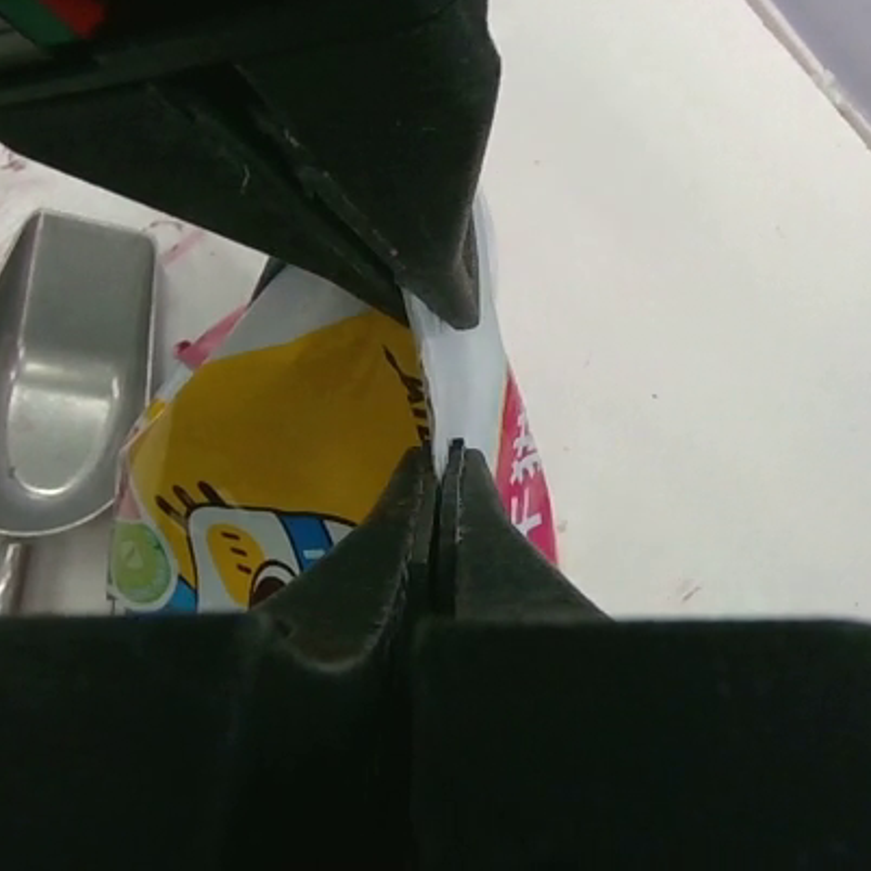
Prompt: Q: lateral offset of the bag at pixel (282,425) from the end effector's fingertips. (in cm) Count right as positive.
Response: -3.9

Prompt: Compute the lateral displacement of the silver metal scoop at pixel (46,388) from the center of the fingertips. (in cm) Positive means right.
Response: -18.8

